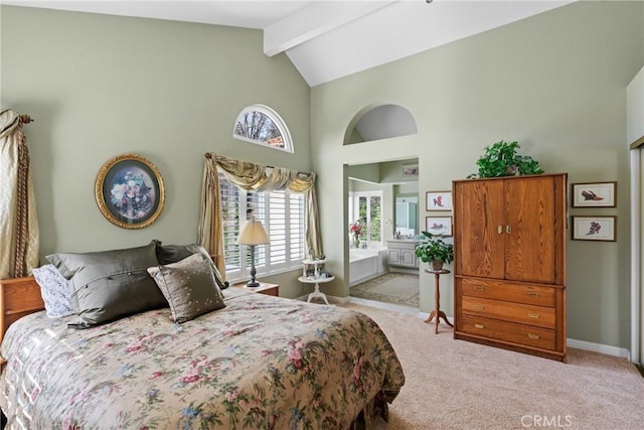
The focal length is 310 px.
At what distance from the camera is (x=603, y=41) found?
3102 millimetres

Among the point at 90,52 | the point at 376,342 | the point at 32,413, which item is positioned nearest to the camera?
the point at 32,413

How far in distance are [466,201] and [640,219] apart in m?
1.49

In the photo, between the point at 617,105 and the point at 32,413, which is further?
the point at 617,105

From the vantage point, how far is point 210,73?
361 centimetres

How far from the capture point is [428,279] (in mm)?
4129

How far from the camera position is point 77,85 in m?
2.61

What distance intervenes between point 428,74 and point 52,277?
4539mm

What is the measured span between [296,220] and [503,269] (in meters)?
2.95

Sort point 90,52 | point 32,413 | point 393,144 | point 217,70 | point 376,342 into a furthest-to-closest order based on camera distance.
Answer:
point 393,144
point 217,70
point 90,52
point 376,342
point 32,413

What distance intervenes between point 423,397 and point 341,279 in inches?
104

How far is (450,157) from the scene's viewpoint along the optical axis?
3.96 m

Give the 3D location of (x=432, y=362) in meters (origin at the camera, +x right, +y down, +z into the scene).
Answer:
(1.06, 1.41, 2.94)

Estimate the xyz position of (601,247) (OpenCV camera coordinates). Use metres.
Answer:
(2.86, 0.33, 3.13)

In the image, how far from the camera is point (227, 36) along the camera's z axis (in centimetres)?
379

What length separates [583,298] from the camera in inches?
127

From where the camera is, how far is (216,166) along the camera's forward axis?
360 centimetres

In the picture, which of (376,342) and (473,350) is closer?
(376,342)

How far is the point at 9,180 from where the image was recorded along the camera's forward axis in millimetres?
2217

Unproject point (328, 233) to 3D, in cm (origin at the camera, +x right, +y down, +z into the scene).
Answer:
(11, 30, 505)

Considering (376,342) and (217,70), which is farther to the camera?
(217,70)

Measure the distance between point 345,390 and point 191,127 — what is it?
3044 mm

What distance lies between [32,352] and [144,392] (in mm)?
1080
